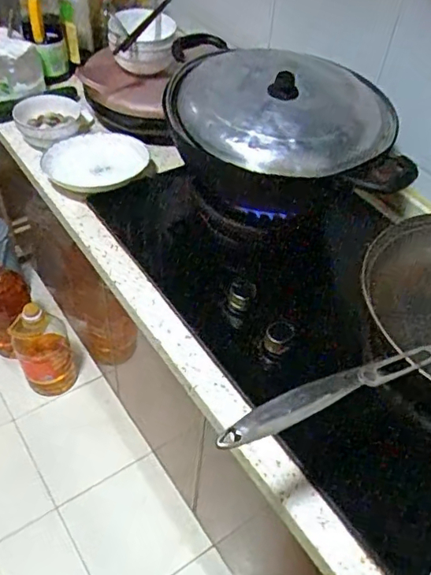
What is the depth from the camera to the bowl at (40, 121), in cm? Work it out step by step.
Opposite edges: (12, 115), (81, 115)
Physical span across the view: about 13.7 cm
Span in the image = 81 - 12 = 69 px
Focal length: about 520 px
Depth = focal length * physical span / span in the image = 520 * 13.7 / 69 = 103.2 cm
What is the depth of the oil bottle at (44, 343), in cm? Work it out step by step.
Opposite edges: (27, 303), (60, 395)
Physical span across the view: about 28.0 cm
Span in the image = sqrt((60 - 27)^2 + (395 - 303)^2) = 98 px
Depth = focal length * physical span / span in the image = 520 * 28.0 / 98 = 148.6 cm
